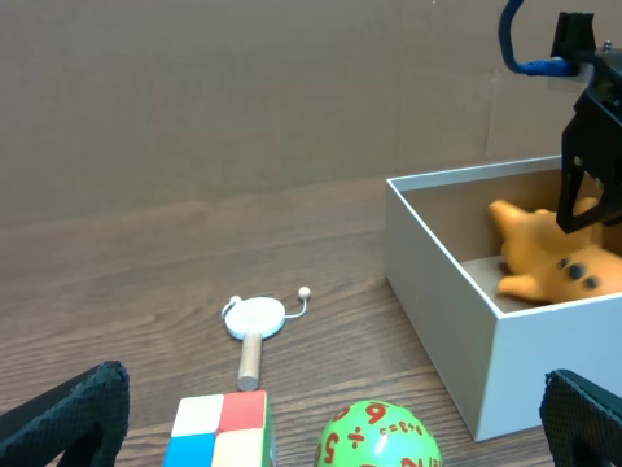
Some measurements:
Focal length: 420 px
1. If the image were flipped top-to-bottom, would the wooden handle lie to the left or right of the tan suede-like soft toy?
left
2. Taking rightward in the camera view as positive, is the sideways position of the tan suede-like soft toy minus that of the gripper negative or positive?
positive
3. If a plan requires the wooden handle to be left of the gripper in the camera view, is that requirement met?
yes
